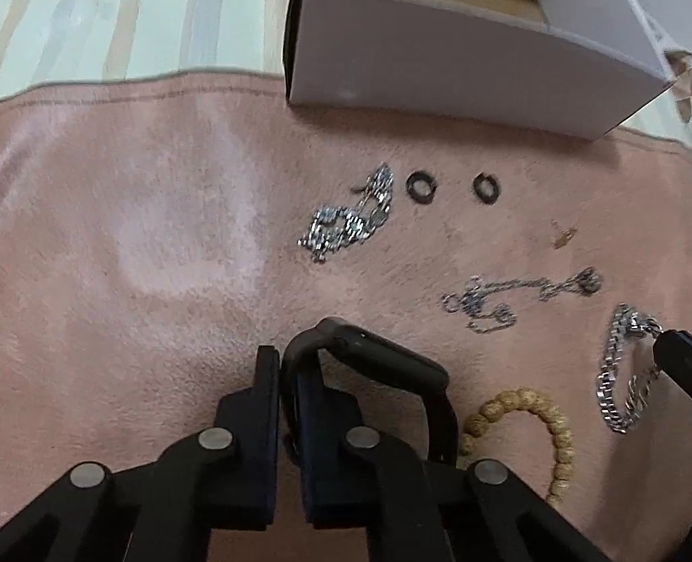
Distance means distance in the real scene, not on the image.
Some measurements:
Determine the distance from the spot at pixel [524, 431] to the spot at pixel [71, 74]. roughly 26.5 cm
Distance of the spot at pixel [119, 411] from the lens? 13.1 cm from the camera.
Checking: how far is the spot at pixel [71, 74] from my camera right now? 14.4 cm, roughly.
